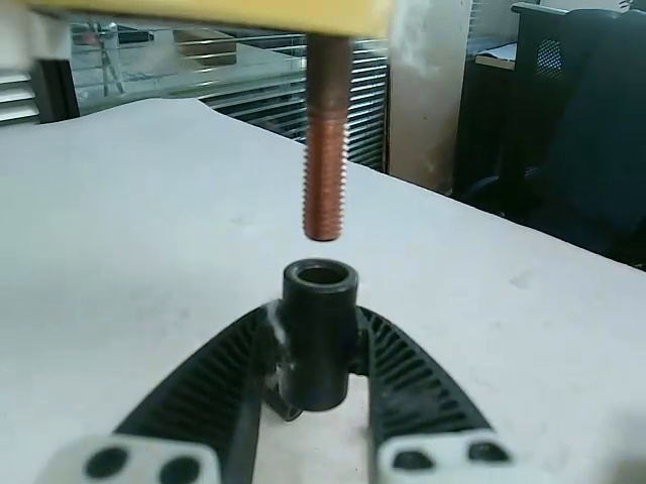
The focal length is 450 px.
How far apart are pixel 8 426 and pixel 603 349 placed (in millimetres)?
368

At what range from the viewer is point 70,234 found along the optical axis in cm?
38.0

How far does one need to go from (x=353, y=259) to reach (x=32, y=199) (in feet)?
0.998

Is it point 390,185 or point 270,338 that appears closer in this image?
point 270,338

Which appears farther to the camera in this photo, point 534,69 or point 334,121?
point 534,69

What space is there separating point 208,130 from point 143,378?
43.2cm

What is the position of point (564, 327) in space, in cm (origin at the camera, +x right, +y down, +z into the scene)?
(17.3, 6.3, 34.0)

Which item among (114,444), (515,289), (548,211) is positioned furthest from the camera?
(548,211)

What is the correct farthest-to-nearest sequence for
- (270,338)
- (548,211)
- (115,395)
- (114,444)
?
(548,211) → (115,395) → (270,338) → (114,444)

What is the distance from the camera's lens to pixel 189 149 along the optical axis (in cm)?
55.9

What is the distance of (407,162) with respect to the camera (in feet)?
5.442

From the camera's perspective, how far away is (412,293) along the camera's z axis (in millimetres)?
355

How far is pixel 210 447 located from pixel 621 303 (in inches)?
15.33

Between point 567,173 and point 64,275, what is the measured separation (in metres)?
0.481

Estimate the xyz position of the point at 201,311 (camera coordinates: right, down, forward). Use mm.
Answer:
(-91, 48, 316)

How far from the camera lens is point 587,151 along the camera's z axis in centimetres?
46.7

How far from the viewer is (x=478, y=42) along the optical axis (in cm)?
173.3

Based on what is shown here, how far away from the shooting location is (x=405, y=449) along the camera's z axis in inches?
3.05

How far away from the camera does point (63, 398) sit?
247 millimetres

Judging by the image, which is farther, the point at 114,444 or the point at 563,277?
the point at 563,277

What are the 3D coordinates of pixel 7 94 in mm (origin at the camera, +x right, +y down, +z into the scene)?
(-470, -215, 656)

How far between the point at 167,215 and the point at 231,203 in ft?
0.208

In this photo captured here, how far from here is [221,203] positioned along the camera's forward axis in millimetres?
452
